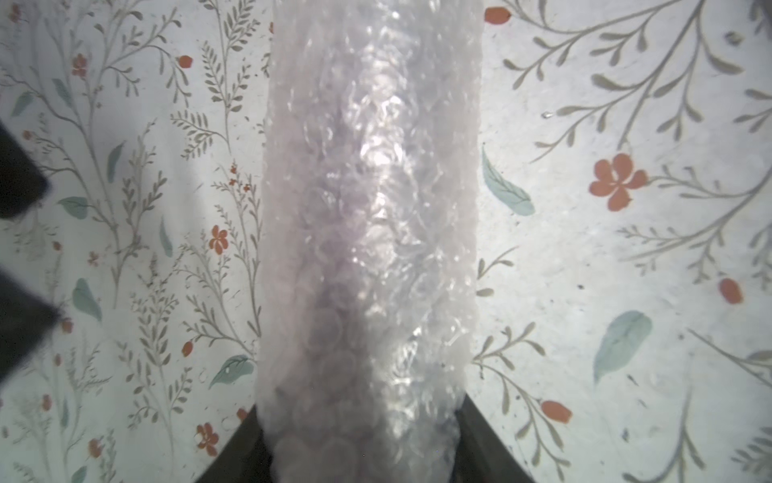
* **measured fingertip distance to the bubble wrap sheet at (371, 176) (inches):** 2.8
